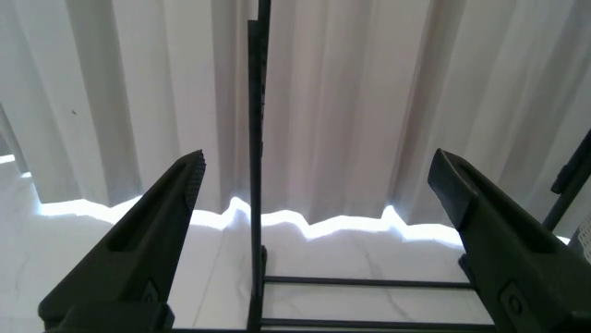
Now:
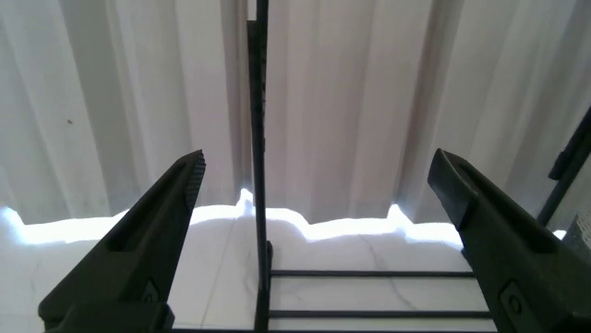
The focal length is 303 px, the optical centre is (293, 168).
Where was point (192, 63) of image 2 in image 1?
[191, 61]
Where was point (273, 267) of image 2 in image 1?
[267, 273]
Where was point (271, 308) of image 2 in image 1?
[264, 316]
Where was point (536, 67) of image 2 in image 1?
[540, 77]
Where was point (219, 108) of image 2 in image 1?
[217, 108]
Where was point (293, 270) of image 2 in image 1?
[287, 276]
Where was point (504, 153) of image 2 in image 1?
[505, 163]
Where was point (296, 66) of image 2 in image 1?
[297, 68]
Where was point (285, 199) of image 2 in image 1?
[284, 199]
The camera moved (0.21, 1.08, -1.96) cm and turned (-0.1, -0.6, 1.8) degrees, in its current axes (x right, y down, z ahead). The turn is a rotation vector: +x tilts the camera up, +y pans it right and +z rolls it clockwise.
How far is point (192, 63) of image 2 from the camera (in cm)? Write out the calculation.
In image 1: (191, 61)
Lens distortion: small
With the camera's turn undone = (191, 61) rotated by (0.1, 0.6, -1.8) degrees = (191, 64)
Shift in x = 191 - 192 = -1 px, too small to triangulate
Depth by eye ≈ 87.7 cm
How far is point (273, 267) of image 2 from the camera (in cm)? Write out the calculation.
In image 1: (267, 273)
Lens distortion: small
With the camera's turn undone = (267, 273) rotated by (0.1, 0.6, -1.8) degrees = (274, 273)
Shift in y = 273 - 267 = 6 px, too small to triangulate
Depth by eye ≈ 97.6 cm
